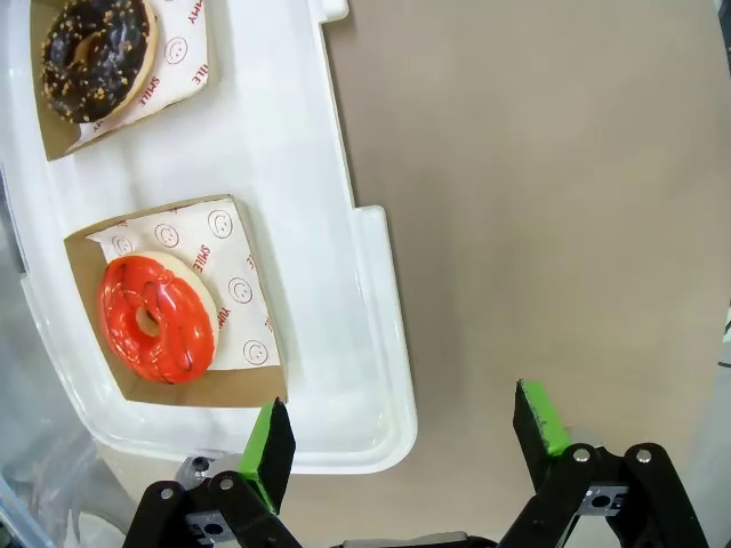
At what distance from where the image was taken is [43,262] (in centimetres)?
26.9

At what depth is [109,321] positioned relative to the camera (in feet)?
0.78

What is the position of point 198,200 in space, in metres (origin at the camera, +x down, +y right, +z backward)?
(-0.046, -0.097, -0.226)

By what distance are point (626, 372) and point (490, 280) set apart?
5.15 inches

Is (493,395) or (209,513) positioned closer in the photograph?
(209,513)

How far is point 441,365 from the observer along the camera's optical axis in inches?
10.37

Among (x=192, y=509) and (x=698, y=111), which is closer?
(x=192, y=509)

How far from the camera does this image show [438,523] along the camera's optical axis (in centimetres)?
32.1

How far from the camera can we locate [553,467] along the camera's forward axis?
0.284 ft

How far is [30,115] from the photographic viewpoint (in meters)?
0.23

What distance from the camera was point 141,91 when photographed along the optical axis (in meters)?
0.20

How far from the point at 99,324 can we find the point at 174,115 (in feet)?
0.51

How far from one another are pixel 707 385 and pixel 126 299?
1.428ft

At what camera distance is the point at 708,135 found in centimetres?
18.6

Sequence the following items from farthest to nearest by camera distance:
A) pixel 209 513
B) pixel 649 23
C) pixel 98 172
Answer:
pixel 98 172
pixel 649 23
pixel 209 513

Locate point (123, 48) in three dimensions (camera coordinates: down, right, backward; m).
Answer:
(-0.133, -0.138, -0.184)

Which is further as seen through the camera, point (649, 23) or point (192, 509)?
point (649, 23)

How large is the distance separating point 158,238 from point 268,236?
81mm

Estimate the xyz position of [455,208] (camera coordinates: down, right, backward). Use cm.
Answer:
(-4.0, 5.1, -22.7)

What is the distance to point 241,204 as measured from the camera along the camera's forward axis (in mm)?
235

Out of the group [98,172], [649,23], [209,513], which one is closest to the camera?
[209,513]

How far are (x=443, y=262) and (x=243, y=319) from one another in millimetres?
132

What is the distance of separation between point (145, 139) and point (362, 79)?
0.463 ft
